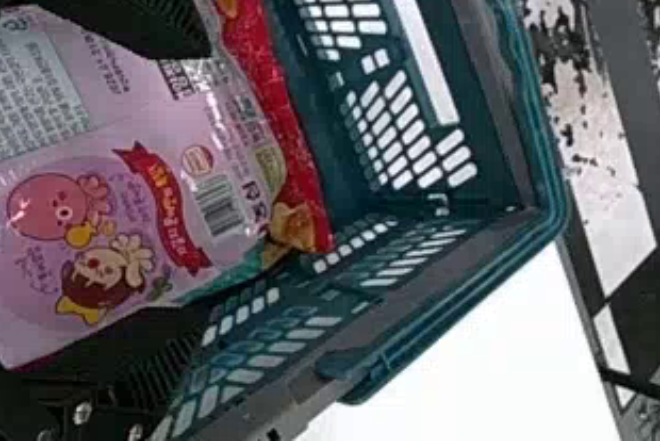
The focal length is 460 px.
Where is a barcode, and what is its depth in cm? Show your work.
Location: (213, 197)
Opposite edges: (207, 179), (229, 230)
Apparent size = √((229 − 207)² + (230 − 179)²) = 56 px
Actual size ≈ 2.7 cm
Depth = focal length × actual size / apparent size = 460 × 2.7 / 56 = 22.2 cm
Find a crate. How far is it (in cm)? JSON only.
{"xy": [403, 45], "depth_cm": 23.3}
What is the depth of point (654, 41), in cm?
194.4
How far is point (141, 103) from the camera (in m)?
0.20
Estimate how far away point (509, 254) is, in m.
0.19
